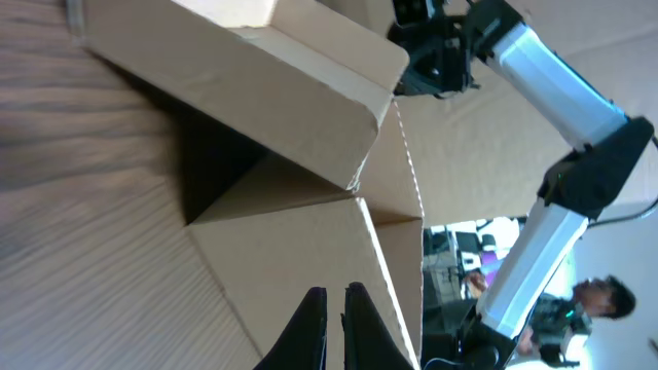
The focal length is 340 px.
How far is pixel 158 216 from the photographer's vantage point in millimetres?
170

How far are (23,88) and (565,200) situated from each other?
1.691ft

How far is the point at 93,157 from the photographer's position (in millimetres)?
144

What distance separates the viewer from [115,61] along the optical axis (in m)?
0.15

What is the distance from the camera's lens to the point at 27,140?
122 mm

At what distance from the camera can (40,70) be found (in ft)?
0.43

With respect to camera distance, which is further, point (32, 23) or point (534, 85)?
point (534, 85)

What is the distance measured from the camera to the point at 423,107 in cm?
93.8

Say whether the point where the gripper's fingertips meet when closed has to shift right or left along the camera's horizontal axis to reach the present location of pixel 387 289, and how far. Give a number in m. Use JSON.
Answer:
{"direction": "right", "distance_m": 0.028}

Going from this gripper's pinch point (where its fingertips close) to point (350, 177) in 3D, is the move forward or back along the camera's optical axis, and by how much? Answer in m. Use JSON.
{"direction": "forward", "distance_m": 0.044}

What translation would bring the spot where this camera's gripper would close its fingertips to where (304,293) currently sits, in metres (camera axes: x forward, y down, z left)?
(0.079, 0.023, 0.013)

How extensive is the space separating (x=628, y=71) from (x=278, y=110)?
979mm

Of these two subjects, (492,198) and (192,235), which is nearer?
(192,235)

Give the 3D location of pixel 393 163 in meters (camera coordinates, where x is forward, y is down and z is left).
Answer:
(0.333, -0.022, -0.062)

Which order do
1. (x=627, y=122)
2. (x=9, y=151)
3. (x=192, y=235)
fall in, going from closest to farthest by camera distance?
(x=9, y=151) → (x=192, y=235) → (x=627, y=122)

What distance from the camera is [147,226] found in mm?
162

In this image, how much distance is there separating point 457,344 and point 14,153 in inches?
21.12

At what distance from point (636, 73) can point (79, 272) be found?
1.07 m

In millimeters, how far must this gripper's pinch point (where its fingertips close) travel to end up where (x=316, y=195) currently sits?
67

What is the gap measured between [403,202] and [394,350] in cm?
29.9

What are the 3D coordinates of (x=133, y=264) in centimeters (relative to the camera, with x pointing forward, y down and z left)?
(15.2, 3.6, 9.1)

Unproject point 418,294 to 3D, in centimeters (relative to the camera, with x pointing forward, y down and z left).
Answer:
(26.7, 8.7, -7.0)

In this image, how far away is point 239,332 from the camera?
208 millimetres

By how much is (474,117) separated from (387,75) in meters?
0.70

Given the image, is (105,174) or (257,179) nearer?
(105,174)

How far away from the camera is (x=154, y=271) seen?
16.1 cm

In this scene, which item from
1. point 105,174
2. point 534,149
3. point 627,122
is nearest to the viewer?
point 105,174
